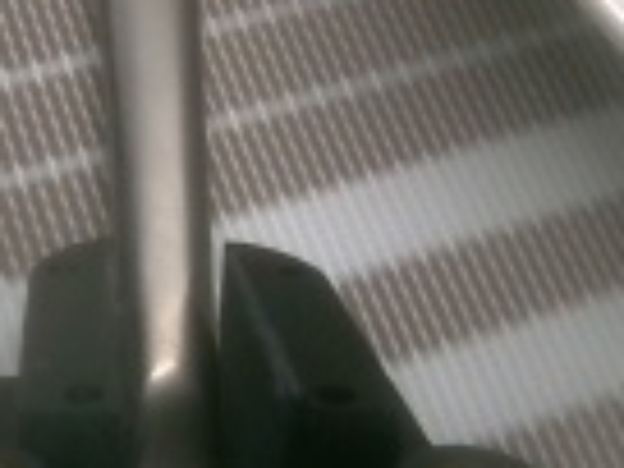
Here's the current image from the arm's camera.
Given 300 mm, is the flat steel handle at x=153, y=61 nearer the camera than that? Answer yes or no.
Yes.
Given 60 mm, is pixel x=318, y=433 nearer the camera than that? Answer yes or no.
No.
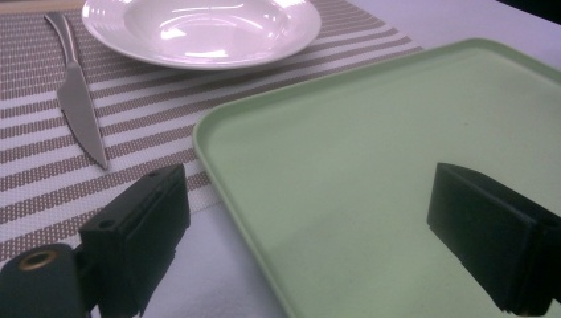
Given 100 mm, is the tray at x=369, y=164 nearer the camera than that? Answer yes or no.
No.
Given 140 mm, is pixel x=290, y=74 nearer the camera than that? Answer yes or no.
No.
